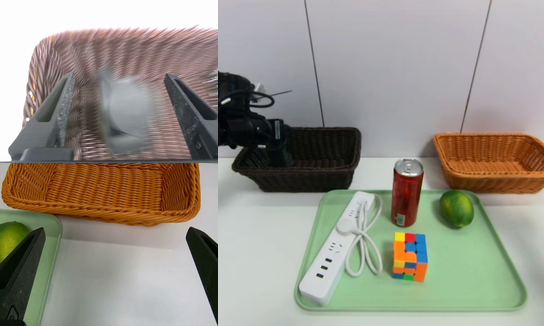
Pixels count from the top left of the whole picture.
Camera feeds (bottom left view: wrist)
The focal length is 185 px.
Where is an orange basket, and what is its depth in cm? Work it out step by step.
Pixel: (100, 212)
Endpoints: (2, 182), (200, 182)
Size in pixels = 200 - 2 = 198 px
Actual size ≈ 29.7 cm
Depth = focal length × actual size / size in pixels = 185 × 29.7 / 198 = 27.8 cm
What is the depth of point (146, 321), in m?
0.278
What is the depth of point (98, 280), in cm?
30.7
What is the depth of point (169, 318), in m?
0.278
